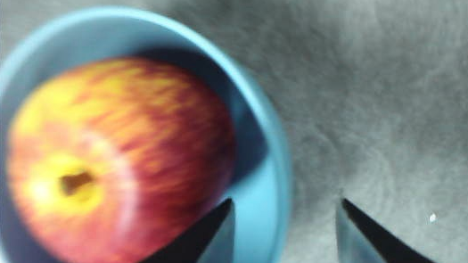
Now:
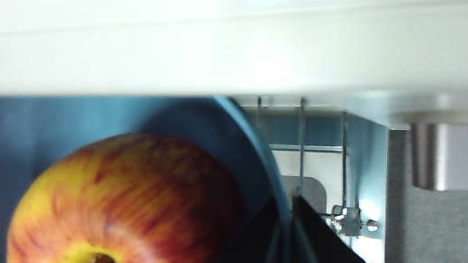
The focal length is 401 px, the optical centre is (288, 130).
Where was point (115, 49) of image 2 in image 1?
out of view
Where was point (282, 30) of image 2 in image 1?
out of view
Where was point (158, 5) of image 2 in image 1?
out of view
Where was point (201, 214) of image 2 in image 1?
moved
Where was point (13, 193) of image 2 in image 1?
out of view
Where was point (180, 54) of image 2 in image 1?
out of view
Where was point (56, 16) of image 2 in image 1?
out of view
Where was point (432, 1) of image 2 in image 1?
out of view
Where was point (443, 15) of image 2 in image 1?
out of view
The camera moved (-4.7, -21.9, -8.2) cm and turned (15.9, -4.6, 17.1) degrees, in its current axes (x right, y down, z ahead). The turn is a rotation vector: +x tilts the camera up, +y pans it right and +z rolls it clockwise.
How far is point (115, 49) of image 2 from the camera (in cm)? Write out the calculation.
Same point in image 1: out of view, so can't triangulate
Estimated depth ≈ 7.3 cm
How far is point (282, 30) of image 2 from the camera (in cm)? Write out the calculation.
Same point in image 1: out of view, so can't triangulate
Estimated depth ≈ 6.2 cm
